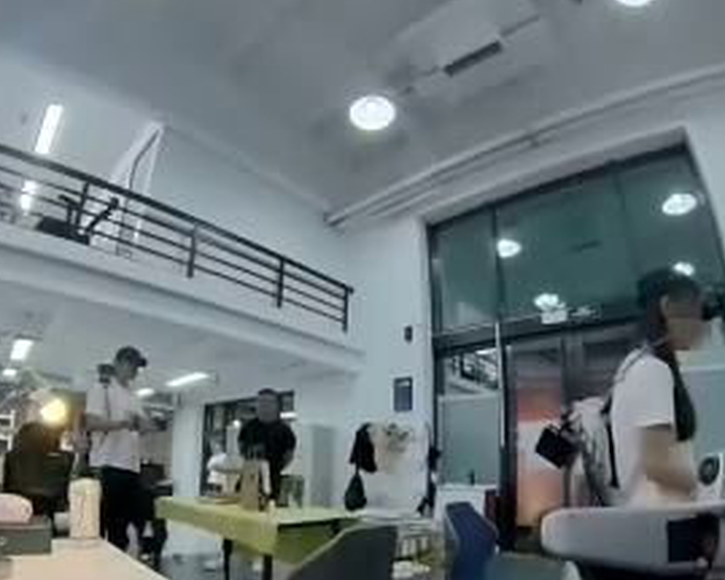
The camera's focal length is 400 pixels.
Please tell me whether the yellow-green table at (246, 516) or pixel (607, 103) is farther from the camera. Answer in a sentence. Pixel (607, 103) is the farther one.
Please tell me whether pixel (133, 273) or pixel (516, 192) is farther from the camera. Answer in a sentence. Pixel (516, 192) is the farther one.
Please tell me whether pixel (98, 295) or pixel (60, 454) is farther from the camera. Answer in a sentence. Pixel (98, 295) is the farther one.
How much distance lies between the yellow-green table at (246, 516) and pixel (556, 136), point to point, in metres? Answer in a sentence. It's about 5.26 m.
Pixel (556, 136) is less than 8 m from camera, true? Yes
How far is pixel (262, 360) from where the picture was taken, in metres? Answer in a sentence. It's 5.45 m away.
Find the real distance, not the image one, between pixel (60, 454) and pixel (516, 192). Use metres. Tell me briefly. ~5.73 m
